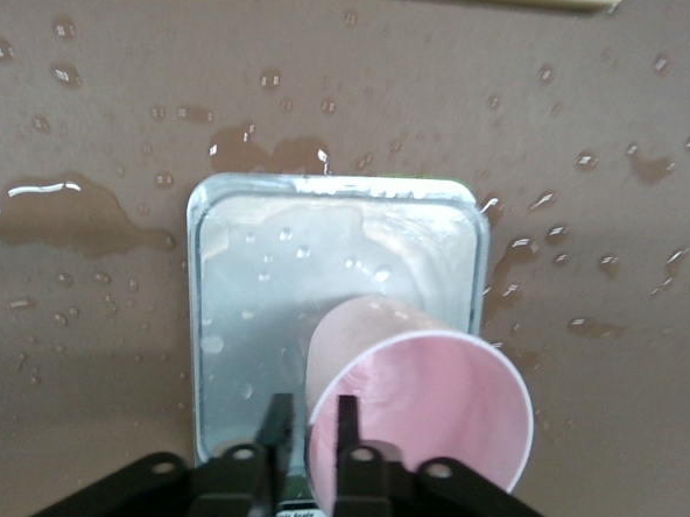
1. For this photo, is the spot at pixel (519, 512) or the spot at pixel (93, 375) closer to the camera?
the spot at pixel (519, 512)
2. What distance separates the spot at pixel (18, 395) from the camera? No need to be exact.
approximately 239 millimeters
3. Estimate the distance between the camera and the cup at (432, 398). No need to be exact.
approximately 215 millimeters
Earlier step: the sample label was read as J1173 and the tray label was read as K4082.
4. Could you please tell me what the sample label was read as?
J1173
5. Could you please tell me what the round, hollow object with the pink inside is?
A cup
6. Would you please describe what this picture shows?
A black gripper is at a pink cup tilted over a silver rectangular scale, on a brown surface scattered with drops and small puddles of liquid.
